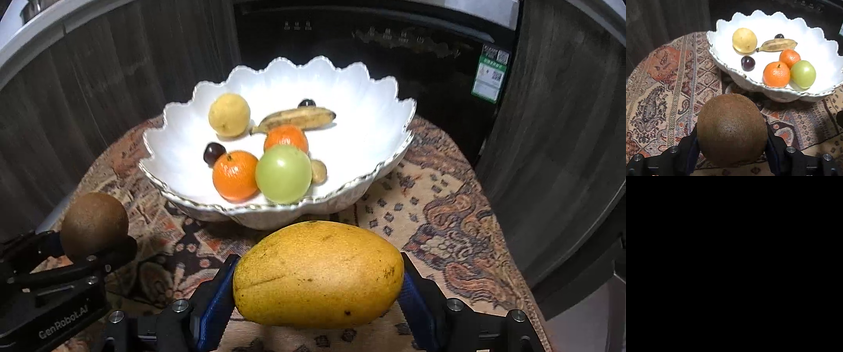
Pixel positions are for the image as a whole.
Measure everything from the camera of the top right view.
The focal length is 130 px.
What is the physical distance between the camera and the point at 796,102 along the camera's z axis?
0.677ft

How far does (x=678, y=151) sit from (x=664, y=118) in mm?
142

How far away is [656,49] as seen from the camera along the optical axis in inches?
13.07

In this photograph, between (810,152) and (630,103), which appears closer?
(810,152)

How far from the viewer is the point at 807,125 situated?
0.178m

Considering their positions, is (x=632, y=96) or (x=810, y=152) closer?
(x=810, y=152)

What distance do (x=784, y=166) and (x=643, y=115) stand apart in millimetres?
233

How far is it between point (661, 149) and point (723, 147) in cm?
13.6

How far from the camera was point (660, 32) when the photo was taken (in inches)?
15.24

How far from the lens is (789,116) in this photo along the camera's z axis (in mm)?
191

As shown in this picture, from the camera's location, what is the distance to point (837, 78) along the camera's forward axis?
0.173 metres

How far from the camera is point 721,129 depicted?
8.1cm

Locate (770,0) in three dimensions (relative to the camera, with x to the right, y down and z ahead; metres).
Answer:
(0.129, -0.314, 0.369)

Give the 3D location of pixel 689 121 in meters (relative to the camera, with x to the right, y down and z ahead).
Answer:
(-0.069, 0.052, 0.186)

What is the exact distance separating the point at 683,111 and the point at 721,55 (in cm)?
11.9

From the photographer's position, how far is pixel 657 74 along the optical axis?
0.846ft
